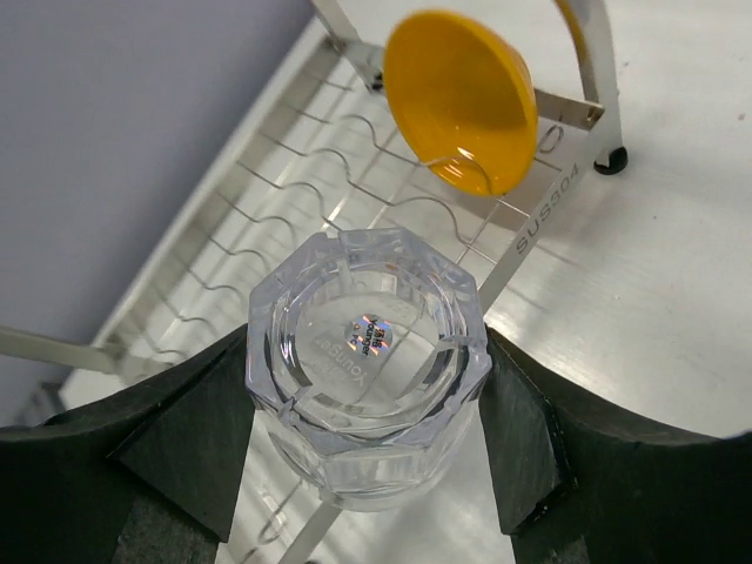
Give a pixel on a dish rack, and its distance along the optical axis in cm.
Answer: (293, 199), 49.1 centimetres
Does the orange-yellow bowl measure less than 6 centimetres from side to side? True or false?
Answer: False.
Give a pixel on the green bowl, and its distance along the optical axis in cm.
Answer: Not in frame.
